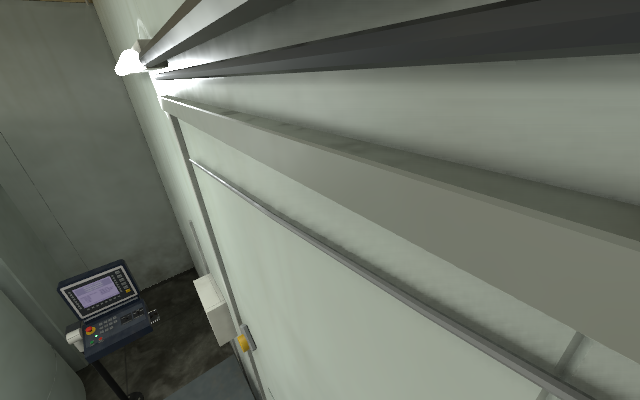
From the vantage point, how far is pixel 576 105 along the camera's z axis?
93 mm

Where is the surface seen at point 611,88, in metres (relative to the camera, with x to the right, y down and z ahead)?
(0.096, -0.037, 0.085)

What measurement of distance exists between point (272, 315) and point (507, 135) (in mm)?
633

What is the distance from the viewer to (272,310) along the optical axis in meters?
0.610

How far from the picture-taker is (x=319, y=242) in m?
0.266

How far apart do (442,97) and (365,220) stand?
4.34 inches

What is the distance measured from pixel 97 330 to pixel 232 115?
107.67 inches

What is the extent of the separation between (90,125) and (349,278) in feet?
12.595

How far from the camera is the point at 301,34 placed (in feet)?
0.659

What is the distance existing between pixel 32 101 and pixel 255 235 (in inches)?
142.72

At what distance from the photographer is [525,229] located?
0.092 m

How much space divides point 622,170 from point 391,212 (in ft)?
0.282

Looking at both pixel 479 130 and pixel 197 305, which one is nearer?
pixel 479 130

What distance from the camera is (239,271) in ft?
2.650

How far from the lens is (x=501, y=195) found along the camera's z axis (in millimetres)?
100

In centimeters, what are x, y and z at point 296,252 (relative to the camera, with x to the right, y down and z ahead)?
(-3.3, 7.3, 36.2)

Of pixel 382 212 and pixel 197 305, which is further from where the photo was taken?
pixel 197 305

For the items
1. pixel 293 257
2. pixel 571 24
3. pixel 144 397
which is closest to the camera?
pixel 571 24

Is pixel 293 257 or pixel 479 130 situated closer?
pixel 479 130

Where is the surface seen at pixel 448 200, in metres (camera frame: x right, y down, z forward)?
(0.056, 0.000, 0.113)

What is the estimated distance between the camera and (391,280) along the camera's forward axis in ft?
0.694

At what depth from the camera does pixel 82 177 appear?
9.938ft

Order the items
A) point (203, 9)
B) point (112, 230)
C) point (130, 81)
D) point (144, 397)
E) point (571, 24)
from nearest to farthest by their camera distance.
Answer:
point (571, 24), point (203, 9), point (130, 81), point (144, 397), point (112, 230)
